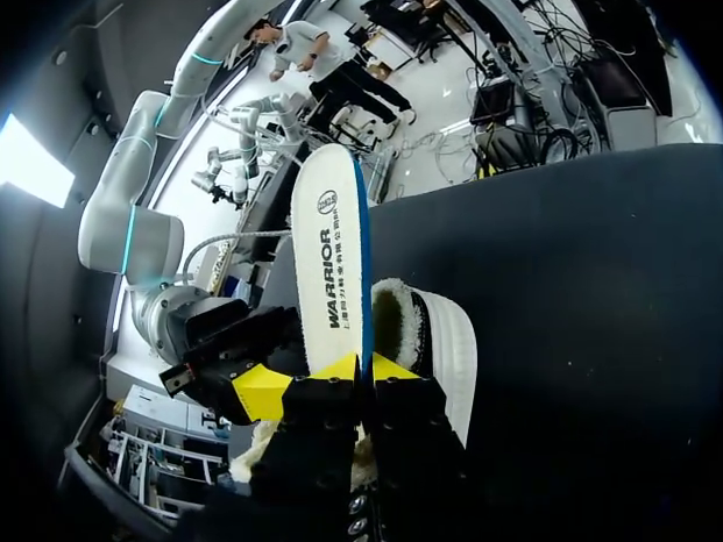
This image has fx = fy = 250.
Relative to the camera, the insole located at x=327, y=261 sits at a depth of 11.7 cm.
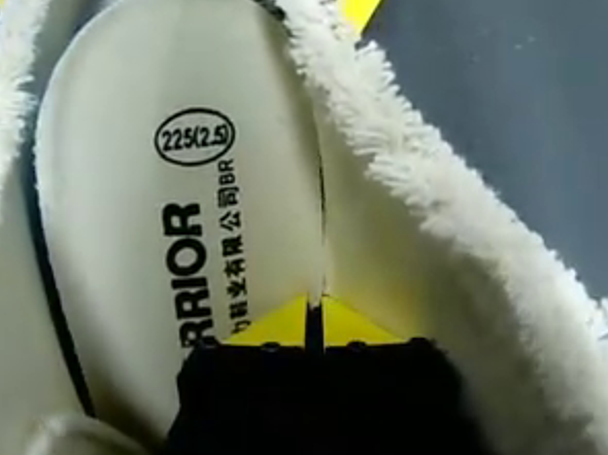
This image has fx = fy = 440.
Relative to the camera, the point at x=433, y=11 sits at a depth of 10.9 cm.
